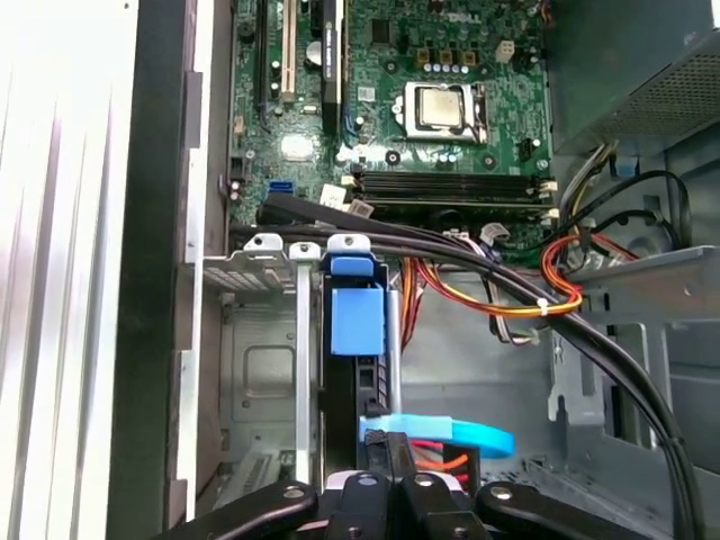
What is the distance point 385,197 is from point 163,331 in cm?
21.1

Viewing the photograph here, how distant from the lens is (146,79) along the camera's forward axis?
0.16 meters

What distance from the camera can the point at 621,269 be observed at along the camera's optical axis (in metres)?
0.26

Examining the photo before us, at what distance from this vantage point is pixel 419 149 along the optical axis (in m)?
0.34

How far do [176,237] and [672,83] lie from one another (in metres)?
0.28

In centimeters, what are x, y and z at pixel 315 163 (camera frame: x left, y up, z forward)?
(3.3, 8.3, 32.9)

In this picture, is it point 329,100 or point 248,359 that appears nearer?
point 329,100

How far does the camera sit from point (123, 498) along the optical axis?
145 millimetres

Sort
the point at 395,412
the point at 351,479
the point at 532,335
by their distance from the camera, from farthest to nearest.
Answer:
1. the point at 532,335
2. the point at 395,412
3. the point at 351,479

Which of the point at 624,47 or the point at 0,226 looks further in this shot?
the point at 0,226

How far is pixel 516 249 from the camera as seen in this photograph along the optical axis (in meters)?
0.33

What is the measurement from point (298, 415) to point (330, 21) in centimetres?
23.1

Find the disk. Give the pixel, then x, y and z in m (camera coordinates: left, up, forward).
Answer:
(357, 320), at (0.001, -0.018, 0.177)

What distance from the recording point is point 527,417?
33.5 centimetres

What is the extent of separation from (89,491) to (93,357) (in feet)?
0.30

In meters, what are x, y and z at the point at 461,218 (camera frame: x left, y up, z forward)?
(-0.070, 0.039, 0.307)

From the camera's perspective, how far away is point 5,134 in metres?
0.33

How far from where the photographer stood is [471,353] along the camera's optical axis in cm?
33.8
